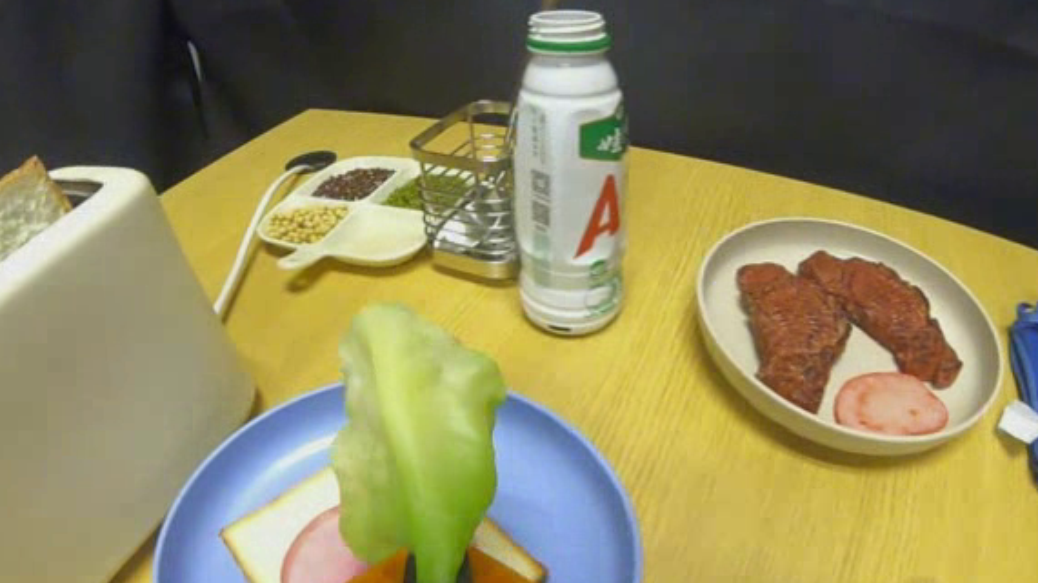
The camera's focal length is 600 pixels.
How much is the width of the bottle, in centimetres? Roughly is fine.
6 cm

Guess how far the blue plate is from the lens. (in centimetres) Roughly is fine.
25 cm

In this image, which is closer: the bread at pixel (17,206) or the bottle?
the bread

